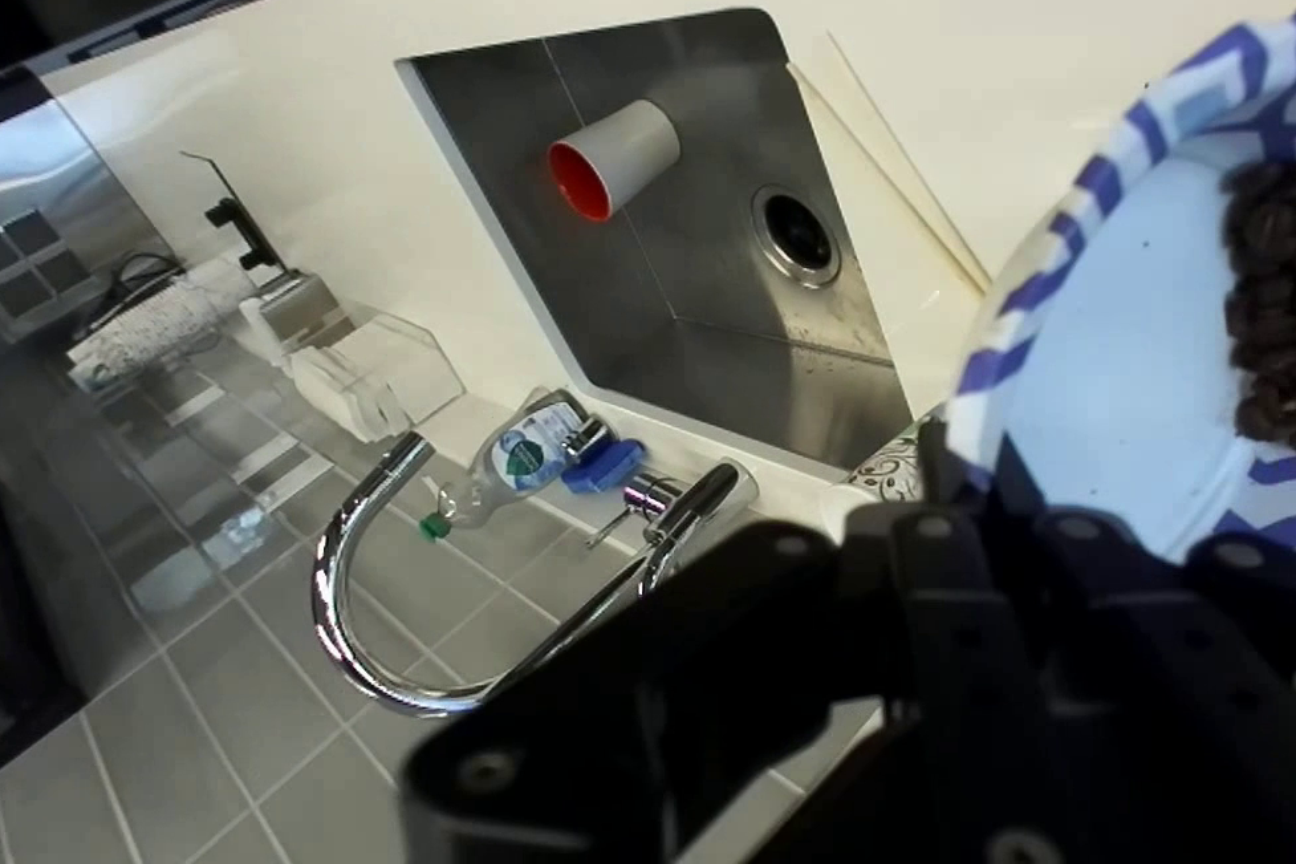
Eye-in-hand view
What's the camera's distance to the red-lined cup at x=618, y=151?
That's 96.0 cm.
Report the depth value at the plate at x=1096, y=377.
Maybe 18.3 cm.
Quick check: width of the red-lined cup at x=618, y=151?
Looks like 7.8 cm.
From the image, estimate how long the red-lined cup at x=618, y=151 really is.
That's around 13.1 cm.
